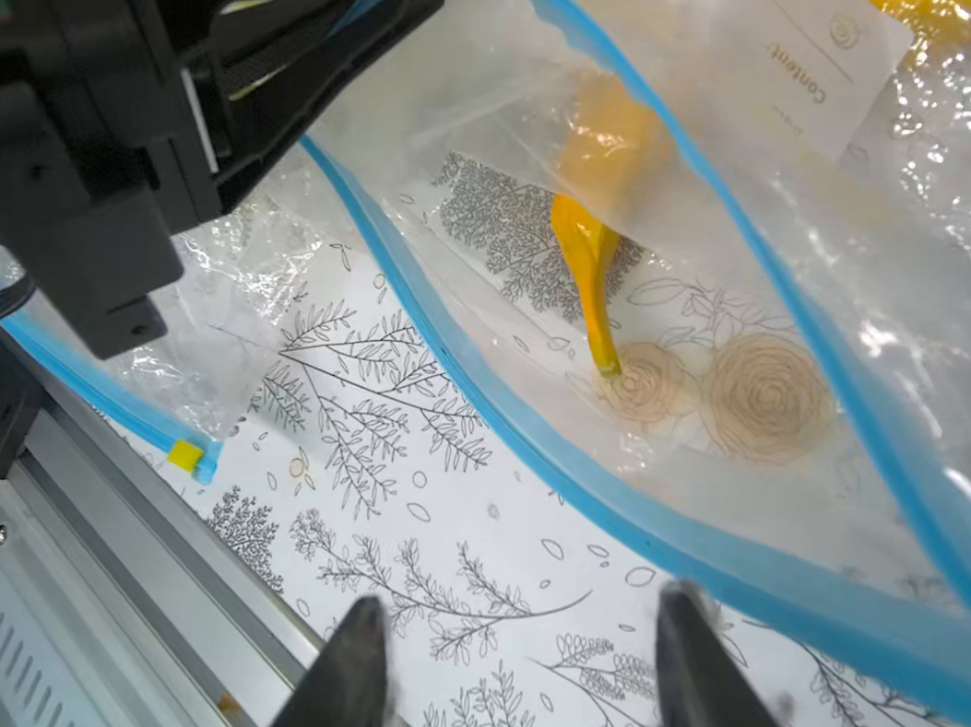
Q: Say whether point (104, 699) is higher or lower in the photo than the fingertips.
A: lower
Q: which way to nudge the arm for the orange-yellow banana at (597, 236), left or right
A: right
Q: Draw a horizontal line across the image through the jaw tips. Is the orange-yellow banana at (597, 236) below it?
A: no
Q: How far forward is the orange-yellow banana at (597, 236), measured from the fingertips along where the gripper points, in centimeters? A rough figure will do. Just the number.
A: 13
